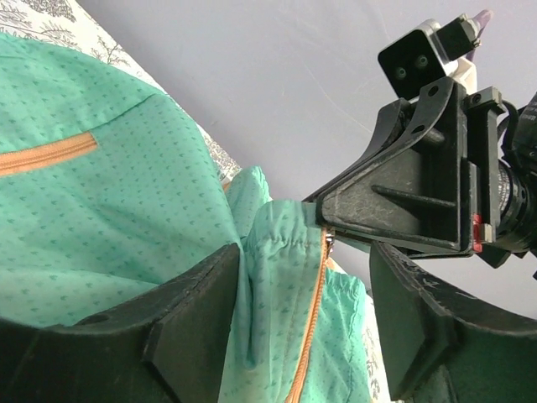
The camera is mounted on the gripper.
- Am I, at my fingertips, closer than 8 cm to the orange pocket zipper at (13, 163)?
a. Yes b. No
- b.
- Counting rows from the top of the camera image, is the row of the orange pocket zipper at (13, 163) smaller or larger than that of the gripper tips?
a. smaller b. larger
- a.
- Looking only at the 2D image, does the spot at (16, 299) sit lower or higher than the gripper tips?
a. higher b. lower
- b.
